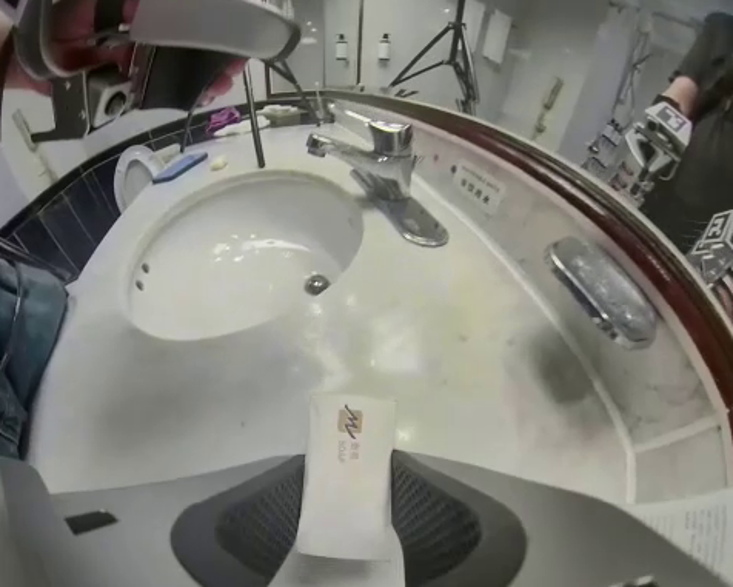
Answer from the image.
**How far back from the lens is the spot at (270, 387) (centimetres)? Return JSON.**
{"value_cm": 14.7}

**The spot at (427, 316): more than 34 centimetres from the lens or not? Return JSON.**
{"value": false}

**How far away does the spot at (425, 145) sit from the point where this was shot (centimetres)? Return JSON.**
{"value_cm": 39.6}

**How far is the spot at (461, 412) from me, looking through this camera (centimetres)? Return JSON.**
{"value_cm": 14.8}

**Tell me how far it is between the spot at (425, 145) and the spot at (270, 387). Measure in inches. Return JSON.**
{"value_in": 18.0}

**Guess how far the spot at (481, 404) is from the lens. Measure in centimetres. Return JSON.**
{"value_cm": 15.2}

